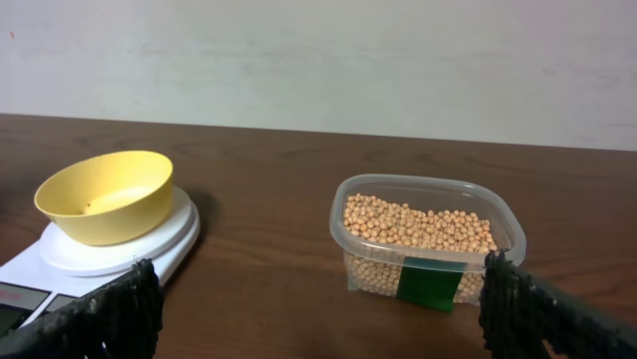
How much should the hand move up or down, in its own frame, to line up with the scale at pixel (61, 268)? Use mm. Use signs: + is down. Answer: 119
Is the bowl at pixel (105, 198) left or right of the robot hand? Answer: left
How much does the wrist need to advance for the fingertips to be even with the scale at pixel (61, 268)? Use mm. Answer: 150
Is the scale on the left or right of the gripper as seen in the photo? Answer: left
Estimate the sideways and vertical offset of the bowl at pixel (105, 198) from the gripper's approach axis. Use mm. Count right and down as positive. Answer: -229, 93
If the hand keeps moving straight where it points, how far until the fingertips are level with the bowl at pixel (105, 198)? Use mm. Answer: 232
